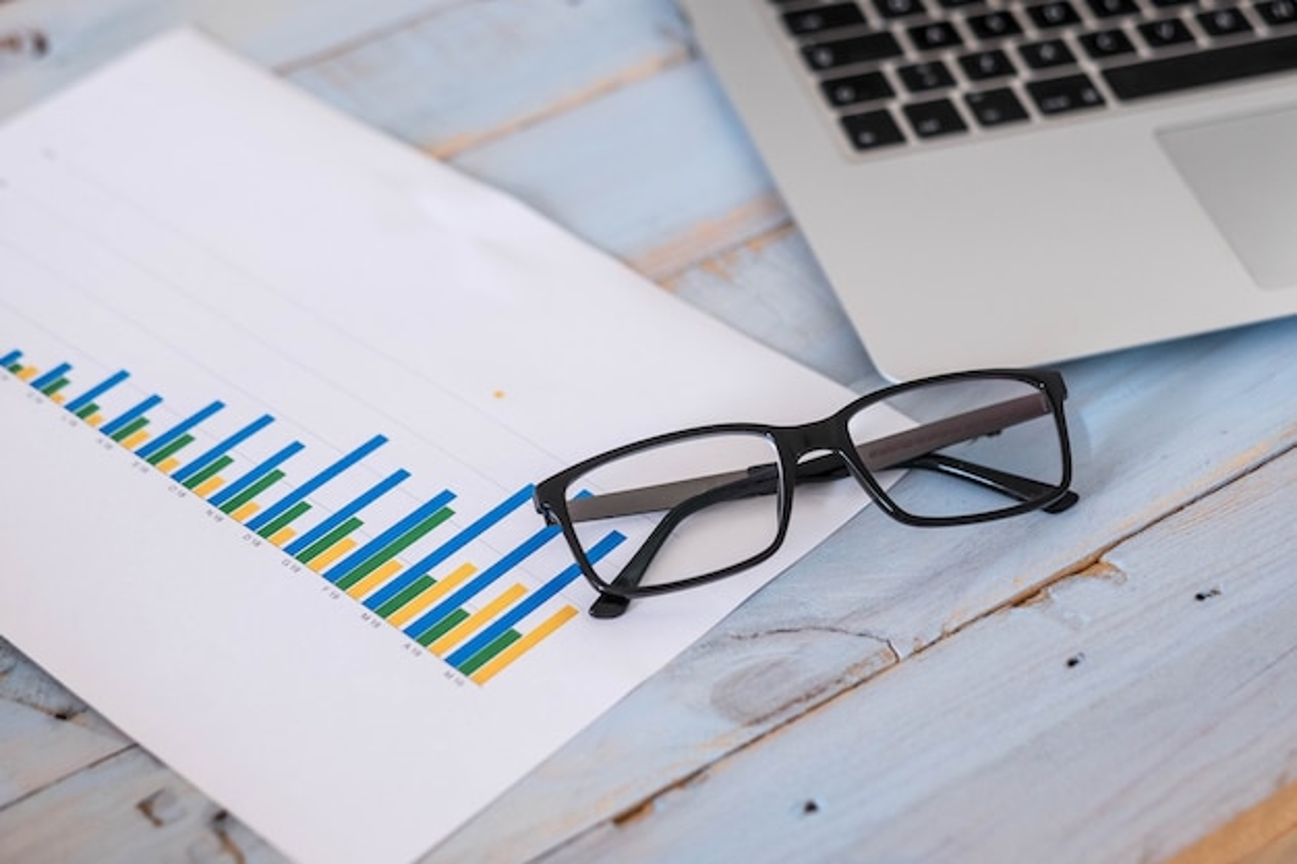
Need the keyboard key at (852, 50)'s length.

2.9 centimetres

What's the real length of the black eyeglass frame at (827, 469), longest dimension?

13.1 centimetres

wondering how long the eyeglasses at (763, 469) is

13.0 centimetres

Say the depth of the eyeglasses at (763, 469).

59.8 centimetres

